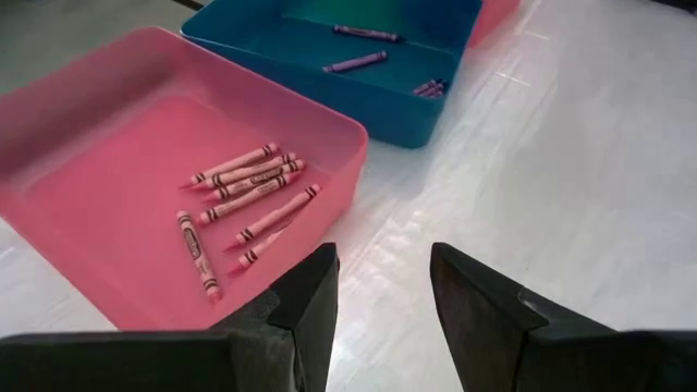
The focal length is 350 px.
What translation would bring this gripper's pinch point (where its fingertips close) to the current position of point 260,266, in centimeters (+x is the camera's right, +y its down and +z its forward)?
(-6.1, 1.8, 8.9)

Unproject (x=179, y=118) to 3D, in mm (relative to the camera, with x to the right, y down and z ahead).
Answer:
(-171, -81, 349)

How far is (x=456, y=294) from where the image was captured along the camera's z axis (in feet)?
0.277

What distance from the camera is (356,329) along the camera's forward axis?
23.6 centimetres

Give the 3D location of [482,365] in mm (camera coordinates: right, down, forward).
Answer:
(27, 34, 73)

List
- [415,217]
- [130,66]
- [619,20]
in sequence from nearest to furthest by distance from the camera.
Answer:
[415,217] < [130,66] < [619,20]

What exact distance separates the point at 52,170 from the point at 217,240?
173 millimetres

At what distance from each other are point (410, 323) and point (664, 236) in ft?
0.760

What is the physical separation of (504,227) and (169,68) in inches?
14.05

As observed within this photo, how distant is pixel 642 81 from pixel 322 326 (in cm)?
51.9

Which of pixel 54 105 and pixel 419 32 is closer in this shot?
pixel 54 105

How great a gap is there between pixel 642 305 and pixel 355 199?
0.741 ft

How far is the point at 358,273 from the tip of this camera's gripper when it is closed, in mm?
154

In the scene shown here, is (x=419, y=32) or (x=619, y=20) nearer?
(x=419, y=32)

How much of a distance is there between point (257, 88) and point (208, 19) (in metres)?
0.165

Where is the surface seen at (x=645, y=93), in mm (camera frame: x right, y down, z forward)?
(342, -124, 405)

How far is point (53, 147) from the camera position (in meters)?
0.310

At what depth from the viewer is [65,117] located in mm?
309

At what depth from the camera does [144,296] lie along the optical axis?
243 mm

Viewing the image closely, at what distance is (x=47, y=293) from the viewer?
0.796ft

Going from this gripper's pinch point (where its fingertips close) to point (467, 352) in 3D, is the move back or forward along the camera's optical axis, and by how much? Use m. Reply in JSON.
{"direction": "back", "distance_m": 0.030}

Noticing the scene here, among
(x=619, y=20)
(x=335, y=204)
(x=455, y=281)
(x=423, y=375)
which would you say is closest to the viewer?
(x=455, y=281)

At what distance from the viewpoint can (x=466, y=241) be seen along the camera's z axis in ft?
0.918

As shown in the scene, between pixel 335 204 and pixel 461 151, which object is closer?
pixel 335 204

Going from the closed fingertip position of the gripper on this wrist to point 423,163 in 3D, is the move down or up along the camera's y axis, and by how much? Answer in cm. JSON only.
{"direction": "up", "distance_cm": 5.2}

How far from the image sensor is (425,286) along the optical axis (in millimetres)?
256

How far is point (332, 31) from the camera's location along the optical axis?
459 mm
